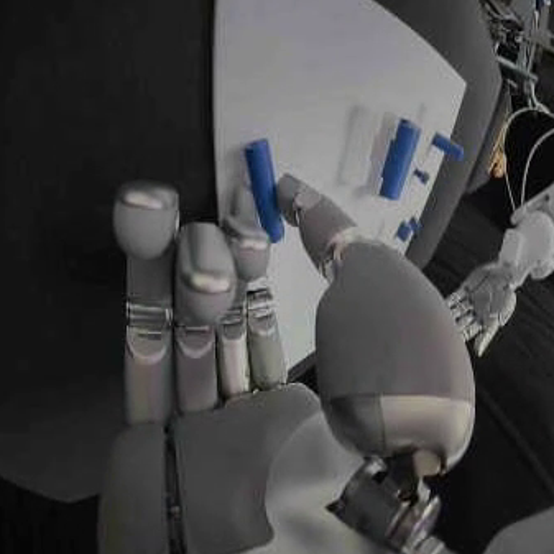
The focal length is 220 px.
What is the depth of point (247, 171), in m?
0.13
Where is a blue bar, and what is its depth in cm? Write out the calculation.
Position in the image: (403, 145)
Edges: (386, 196), (410, 124)
Size in the image = sqrt((410 - 386)**2 + (196 - 124)**2) = 76 px
Physical size ~ 5.9 cm
Depth = focal length * physical size / size in the image = 220 * 5.9 / 76 = 17.1 cm
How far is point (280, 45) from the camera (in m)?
0.10
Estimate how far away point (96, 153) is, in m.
0.08
